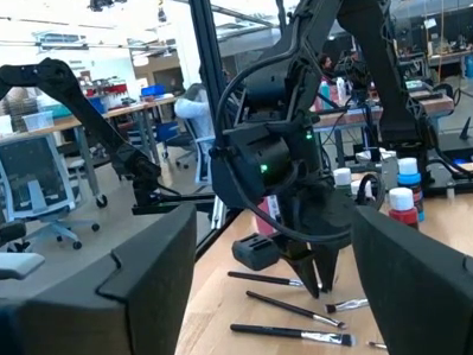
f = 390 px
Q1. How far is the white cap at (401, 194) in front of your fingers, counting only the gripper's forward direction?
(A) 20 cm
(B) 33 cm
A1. (B)

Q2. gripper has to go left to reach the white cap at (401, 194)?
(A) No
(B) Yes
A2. (A)

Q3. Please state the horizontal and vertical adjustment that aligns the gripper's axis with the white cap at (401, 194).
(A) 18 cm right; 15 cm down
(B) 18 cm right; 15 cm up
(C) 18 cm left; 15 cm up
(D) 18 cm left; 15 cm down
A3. (A)

